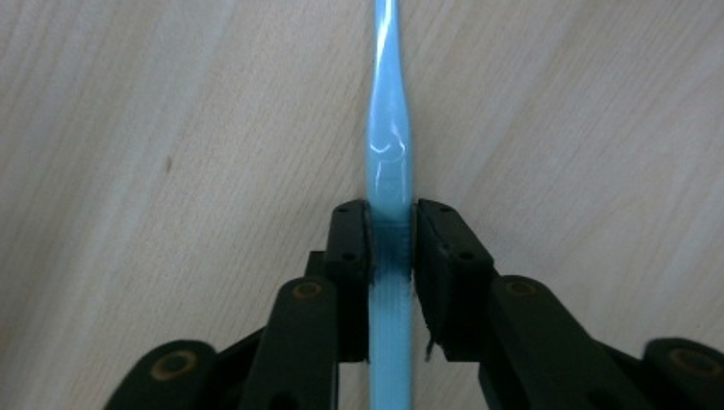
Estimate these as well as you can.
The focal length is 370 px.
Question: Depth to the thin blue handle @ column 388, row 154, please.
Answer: 9.5 cm.

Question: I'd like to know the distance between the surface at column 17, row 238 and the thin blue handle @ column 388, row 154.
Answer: 11.4 cm.

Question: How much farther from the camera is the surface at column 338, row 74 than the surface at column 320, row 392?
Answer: 5.8 cm.

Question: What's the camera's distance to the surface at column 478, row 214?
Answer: 11.3 cm.

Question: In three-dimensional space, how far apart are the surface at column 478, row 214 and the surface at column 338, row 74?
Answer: 5.9 cm.

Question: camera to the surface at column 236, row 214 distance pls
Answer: 11.1 cm.

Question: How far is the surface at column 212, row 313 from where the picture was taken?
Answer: 11.7 cm.

